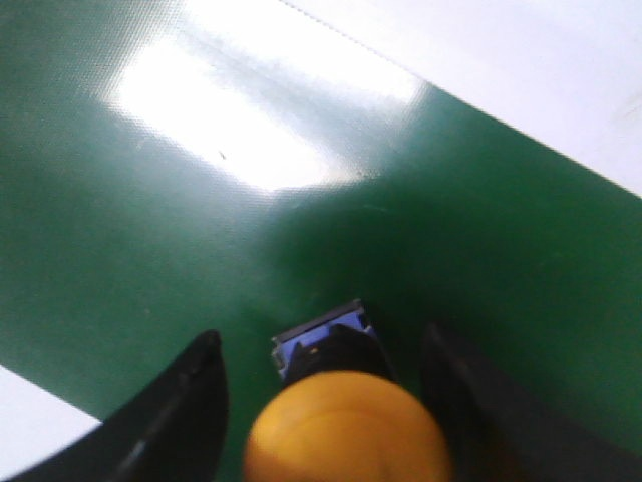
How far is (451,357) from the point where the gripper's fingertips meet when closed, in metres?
0.03

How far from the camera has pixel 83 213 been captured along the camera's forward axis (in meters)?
0.16

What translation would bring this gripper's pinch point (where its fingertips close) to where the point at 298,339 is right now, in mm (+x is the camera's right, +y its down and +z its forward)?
(-9, 0, 28)

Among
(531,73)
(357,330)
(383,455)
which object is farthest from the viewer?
(531,73)

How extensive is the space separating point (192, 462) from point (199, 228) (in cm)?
8.3

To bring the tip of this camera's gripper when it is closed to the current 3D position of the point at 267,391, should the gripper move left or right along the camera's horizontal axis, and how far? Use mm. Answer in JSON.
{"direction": "left", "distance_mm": 19}

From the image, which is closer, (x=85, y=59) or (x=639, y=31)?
(x=85, y=59)

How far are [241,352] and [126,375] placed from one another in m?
0.04

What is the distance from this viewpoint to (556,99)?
8.75 inches

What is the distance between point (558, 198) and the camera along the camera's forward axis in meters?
0.15

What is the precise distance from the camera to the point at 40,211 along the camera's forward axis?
6.25 inches

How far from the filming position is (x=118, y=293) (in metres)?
0.16

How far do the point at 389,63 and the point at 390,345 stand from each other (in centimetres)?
8.9

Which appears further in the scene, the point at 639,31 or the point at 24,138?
the point at 639,31

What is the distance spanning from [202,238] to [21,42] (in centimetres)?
8.4

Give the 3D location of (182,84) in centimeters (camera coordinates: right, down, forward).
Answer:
(-4.3, -4.5, 15.6)

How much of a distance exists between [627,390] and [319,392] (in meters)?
0.12

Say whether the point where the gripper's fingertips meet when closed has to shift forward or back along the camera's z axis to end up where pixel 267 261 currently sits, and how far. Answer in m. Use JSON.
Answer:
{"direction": "forward", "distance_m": 0.041}

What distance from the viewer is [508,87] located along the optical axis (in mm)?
222

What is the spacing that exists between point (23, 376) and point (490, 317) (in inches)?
5.93

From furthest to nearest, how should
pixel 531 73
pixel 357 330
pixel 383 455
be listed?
pixel 531 73, pixel 357 330, pixel 383 455

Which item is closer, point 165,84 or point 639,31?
point 165,84

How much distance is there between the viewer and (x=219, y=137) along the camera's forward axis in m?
0.16

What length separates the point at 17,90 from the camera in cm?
15.8

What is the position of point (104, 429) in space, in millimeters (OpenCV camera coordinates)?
(-32, 30, 75)

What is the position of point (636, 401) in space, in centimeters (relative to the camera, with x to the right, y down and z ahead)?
(10.0, 5.4, 15.6)

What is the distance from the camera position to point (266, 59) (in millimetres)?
155
